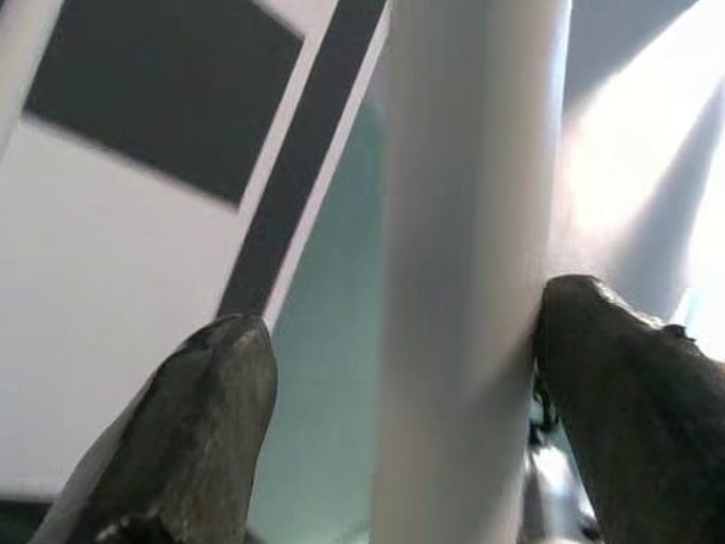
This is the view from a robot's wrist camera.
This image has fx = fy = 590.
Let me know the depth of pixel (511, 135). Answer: 3.5 inches
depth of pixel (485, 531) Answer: 3.7 inches
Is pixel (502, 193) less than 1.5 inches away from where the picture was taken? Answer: nope
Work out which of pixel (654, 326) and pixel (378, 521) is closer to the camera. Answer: pixel (654, 326)
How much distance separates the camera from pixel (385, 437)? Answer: 4.0 inches
